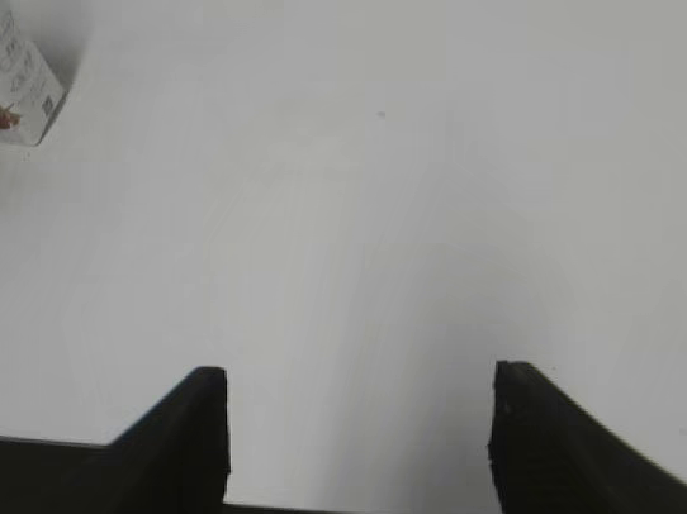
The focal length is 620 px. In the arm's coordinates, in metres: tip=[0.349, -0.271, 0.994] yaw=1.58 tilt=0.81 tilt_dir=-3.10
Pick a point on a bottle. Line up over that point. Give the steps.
Bottle: pixel (10, 71)
Going straight down, the gripper lands at: (372, 486)
Gap right in the picture ≈ -0.211 m
Gap up in the picture ≈ 0.239 m
Picture right, in the arm's axes = (cos(yaw), sin(yaw)) = (cos(1.58), sin(1.58)) = (-0.009, 1.000)
Picture up, in the arm's axes = (-sin(yaw), cos(yaw)) = (-1.000, -0.009)
Move = gap right * picture right + gap up * picture up = -0.211 * (-0.009, 1.000) + 0.239 * (-1.000, -0.009) = (-0.237, -0.213) m
New position = tip + move = (0.349, -0.271) + (-0.237, -0.213) = (0.112, -0.484) m
Length of the move = sqrt((-0.237)^2 + (-0.213)^2) = 0.319 m
Lined up before the move (within 0.02 m)? 0.319 >= 0.02, so no
